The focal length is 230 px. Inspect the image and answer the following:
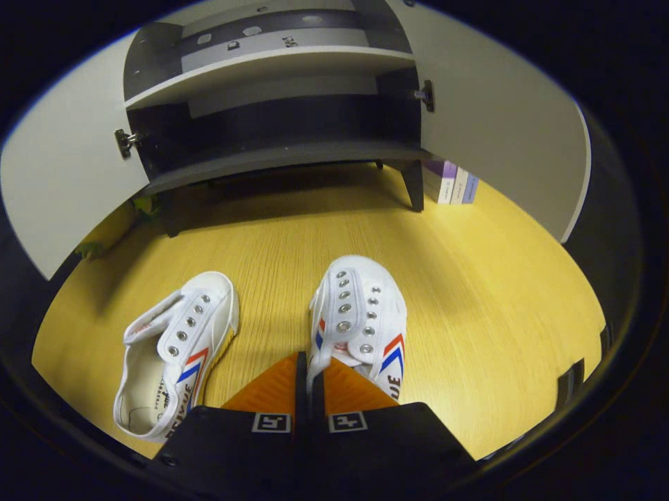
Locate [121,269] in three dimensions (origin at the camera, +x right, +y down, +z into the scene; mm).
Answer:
(-397, 38, 271)

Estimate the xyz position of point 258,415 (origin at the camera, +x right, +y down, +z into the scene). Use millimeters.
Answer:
(-27, 73, 60)

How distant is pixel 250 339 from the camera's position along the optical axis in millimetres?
202

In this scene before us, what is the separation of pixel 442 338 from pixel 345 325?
12.9cm

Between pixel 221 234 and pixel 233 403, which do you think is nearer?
pixel 233 403

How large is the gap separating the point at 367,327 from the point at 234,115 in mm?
592

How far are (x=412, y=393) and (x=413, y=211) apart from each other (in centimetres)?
33.3

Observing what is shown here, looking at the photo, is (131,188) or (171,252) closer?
(131,188)

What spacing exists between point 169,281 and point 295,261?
196mm

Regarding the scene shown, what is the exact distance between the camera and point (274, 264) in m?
0.287

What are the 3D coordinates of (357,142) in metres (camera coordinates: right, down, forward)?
(0.044, -0.200, 0.326)

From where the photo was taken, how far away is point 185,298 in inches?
7.11

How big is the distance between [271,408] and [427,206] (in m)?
0.431

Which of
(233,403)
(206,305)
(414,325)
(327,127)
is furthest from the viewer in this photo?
(327,127)

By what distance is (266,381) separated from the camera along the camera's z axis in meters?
0.096

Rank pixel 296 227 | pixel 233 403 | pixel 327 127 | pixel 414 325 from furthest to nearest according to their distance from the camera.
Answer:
pixel 327 127, pixel 296 227, pixel 414 325, pixel 233 403

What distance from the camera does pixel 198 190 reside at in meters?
0.515

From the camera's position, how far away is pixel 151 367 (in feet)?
0.398

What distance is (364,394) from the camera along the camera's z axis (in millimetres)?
87

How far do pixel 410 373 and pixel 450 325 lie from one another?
0.249 ft

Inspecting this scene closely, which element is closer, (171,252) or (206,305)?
(206,305)

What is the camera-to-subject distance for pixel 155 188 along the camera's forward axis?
10.17 inches

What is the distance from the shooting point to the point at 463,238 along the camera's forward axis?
12.78 inches
